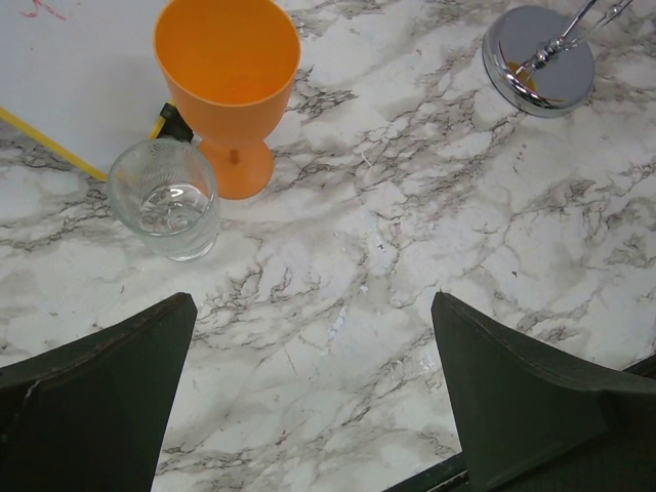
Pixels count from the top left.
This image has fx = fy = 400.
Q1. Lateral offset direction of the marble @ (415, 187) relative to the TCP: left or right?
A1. right

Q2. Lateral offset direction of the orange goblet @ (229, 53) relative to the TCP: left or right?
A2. left

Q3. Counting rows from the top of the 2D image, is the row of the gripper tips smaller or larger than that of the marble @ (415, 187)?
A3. larger

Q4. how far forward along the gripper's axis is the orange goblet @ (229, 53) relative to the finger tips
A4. around 207 mm

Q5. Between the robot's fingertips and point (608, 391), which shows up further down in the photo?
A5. point (608, 391)

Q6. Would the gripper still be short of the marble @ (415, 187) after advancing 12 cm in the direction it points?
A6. yep

